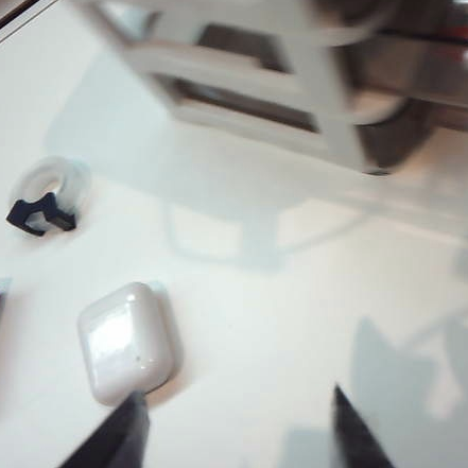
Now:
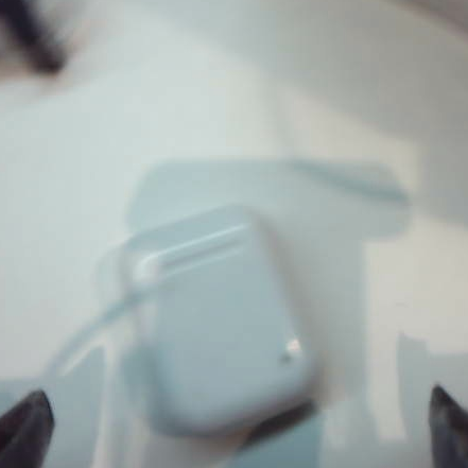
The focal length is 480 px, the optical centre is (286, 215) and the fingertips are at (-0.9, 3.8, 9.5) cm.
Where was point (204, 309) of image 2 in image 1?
[110, 340]
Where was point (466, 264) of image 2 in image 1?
[263, 294]
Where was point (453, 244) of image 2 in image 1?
[257, 282]
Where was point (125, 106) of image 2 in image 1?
[99, 238]
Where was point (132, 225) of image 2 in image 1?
[87, 301]
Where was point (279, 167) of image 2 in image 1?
[170, 255]
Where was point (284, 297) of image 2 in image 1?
[147, 328]
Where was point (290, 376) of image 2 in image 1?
[140, 367]
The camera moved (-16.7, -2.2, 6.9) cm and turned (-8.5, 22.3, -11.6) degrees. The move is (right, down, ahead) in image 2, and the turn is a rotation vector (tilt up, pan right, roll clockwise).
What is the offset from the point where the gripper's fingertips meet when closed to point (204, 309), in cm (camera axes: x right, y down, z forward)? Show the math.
Match in image 1: (110, 340)
Lens distortion: small
With the camera's turn undone = (110, 340) rotated by (8.5, -22.3, 11.6) degrees = (-165, 221)
Shift in x = -165 − 204 = -369 px
Pixels from centre = -165 − 286 = -451 px
Depth = (focal length × move right − pixels from centre × move ahead) / shift = (480 × (-16.7) − (-451) × 6.9) / (-369) = (-8016 − (-3111.9)) / (-369) = -4904.1 / (-369) = 13.3 cm
Right of the camera = (x − centre x) × depth / focal length = (204 − 286) × 13.3 / 480 = -2.3 cm
Down from the camera = (y − centre y) × depth / focal length = (309 − 215) × 13.3 / 480 = 2.6 cm
From the fingertips = (right, down, depth) − fingertips = (-2.3, 2.6, 13.3) − (-0.9, 3.8, 9.5) = (-1.4, -1.2, 3.8) cm
If I closed now, would that point be between the fingertips? no
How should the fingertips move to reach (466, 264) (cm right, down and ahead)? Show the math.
Match in image 1: (263, 294)
Lens distortion: small
With the camera's turn undone = (263, 294) rotated by (8.5, -22.3, 11.6) degrees = (54, 199)
Shift in x = 54 − 466 = -412 px
Pixels from centre = 54 − 286 = -232 px
Depth = (focal length × move right − pixels from centre × move ahead) / shift = (480 × (-16.7) − (-232) × 6.9) / (-412) = (-8016 − (-1600.8)) / (-412) = -6415.2 / (-412) = 15.6 cm
Right of the camera = (x − centre x) × depth / focal length = (466 − 286) × 15.6 / 480 = 5.8 cm
Down from the camera = (y − centre y) × depth / focal length = (264 − 215) × 15.6 / 480 = 1.6 cm
From the fingertips = (right, down, depth) − fingertips = (5.8, 1.6, 15.6) − (-0.9, 3.8, 9.5) = (6.7, -2.2, 6.1) cm
If I closed now, would that point be between the fingertips? no
